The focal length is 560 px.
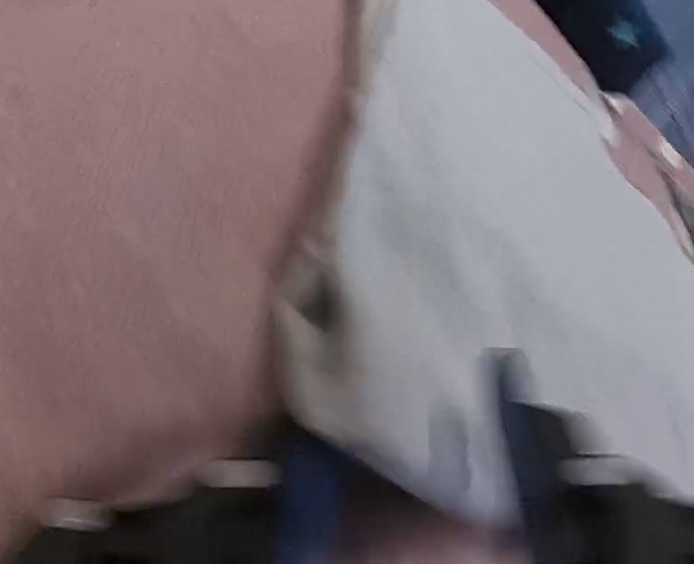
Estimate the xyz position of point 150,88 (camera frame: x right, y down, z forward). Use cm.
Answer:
(-4.6, -4.2, 11.8)

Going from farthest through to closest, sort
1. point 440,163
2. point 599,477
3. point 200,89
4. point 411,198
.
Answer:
1. point 440,163
2. point 411,198
3. point 200,89
4. point 599,477

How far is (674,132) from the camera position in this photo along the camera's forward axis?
3.775ft

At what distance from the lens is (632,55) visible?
1.429ft

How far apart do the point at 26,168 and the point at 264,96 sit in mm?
70

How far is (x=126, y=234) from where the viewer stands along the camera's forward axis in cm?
10.3

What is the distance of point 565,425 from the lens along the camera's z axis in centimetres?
9.2

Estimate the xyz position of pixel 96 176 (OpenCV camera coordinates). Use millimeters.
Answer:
(-50, -19, 102)

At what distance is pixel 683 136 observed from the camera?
1162mm

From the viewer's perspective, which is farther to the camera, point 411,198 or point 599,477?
point 411,198

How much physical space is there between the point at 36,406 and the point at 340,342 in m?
0.06

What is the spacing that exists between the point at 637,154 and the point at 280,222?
472 millimetres

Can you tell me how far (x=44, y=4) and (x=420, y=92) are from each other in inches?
5.09

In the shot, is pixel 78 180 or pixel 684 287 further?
pixel 684 287

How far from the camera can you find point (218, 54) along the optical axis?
5.37 inches

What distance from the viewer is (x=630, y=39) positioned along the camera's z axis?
0.43 metres

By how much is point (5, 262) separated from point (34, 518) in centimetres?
4.2

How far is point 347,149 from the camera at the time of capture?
153 millimetres

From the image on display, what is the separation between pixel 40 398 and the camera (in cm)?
8.1

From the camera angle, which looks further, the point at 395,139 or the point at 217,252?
the point at 395,139

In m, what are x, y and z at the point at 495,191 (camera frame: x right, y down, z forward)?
(0.054, -0.032, 0.197)

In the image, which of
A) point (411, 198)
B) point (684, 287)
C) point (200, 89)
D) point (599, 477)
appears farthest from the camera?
point (684, 287)

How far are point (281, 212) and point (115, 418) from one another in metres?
0.06
